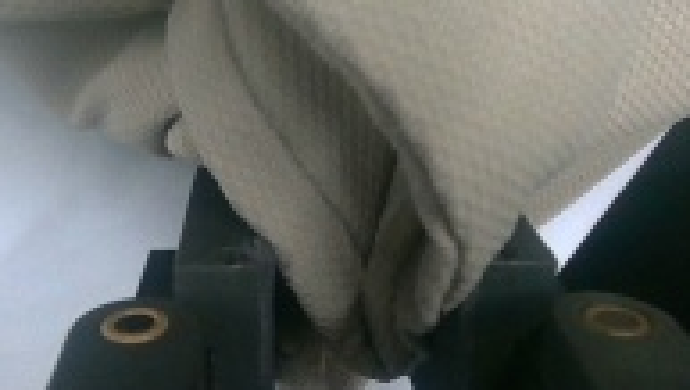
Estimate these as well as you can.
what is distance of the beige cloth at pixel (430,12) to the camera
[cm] approximately 7.9 centimetres
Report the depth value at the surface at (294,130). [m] approximately 0.088 metres
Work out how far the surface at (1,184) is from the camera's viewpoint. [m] approximately 0.104 metres
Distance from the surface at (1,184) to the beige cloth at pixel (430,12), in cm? approximately 6.3 centimetres
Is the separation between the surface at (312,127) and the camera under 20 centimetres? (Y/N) Y
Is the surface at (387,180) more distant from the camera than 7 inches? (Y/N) N
